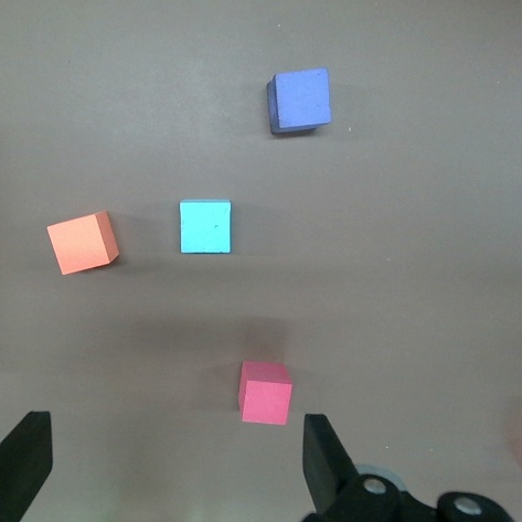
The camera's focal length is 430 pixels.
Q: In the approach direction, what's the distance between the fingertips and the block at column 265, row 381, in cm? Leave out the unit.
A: 37.2
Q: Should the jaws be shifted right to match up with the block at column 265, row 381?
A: Yep.
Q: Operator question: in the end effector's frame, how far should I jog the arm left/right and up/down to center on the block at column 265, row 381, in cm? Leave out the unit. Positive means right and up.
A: [8.5, -12.3]
